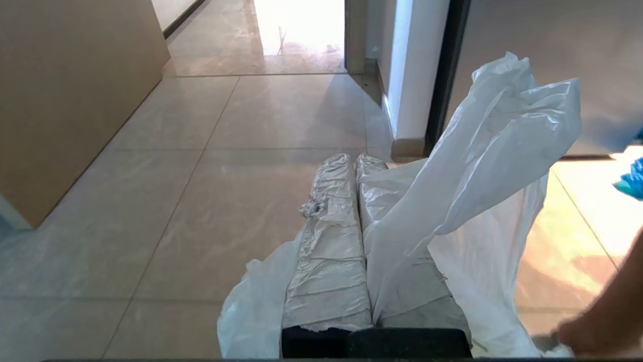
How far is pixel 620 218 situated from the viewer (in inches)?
38.04

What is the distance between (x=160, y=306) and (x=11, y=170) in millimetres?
594

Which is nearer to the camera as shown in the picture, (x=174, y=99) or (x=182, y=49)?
(x=174, y=99)

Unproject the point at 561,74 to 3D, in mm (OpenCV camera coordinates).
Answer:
(678, -300, 962)

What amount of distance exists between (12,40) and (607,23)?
5.250 feet

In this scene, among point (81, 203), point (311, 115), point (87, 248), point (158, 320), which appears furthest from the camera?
point (311, 115)

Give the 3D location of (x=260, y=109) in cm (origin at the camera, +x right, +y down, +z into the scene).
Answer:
(-26.6, -30.9, 149.5)

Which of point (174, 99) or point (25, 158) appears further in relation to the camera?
point (174, 99)

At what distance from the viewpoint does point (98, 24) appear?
1296 mm

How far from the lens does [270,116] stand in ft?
4.747

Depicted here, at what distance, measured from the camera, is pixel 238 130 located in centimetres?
138.1

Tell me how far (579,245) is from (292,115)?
1.072 metres

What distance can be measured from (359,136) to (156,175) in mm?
744

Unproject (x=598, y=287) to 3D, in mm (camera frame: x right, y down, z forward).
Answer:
(667, 257, 811)

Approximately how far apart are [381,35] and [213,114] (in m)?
0.801

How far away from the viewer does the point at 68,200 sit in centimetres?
111.7

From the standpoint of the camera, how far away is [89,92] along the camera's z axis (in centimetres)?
125.1

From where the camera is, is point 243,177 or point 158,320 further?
point 243,177

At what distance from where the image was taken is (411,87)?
41.54 inches

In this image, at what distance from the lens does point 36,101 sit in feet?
3.386

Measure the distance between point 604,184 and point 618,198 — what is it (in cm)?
6.1

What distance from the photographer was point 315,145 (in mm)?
1286

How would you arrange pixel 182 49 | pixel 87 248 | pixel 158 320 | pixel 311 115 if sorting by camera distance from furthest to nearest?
pixel 182 49, pixel 311 115, pixel 87 248, pixel 158 320
